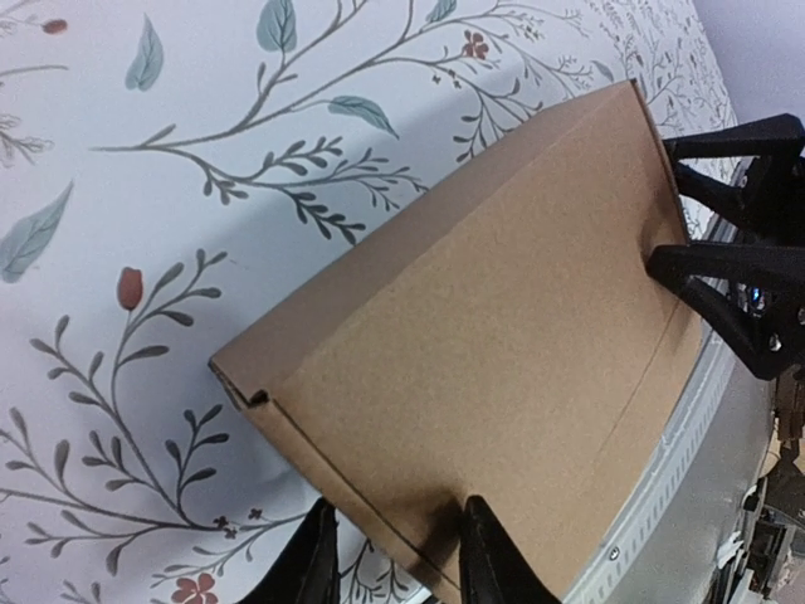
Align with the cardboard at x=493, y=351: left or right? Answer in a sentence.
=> In the photo, the cardboard at x=493, y=351 is found to the right of the gripper.
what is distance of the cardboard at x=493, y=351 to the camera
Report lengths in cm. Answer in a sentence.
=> Seen from the camera, the cardboard at x=493, y=351 lies at a depth of 9.9 cm.
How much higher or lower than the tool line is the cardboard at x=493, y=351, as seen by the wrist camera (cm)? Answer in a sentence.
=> Viewed through the wrist-mounted camera, the cardboard at x=493, y=351 is displaced vertically from the gripper's boresight by 3.3 cm up.
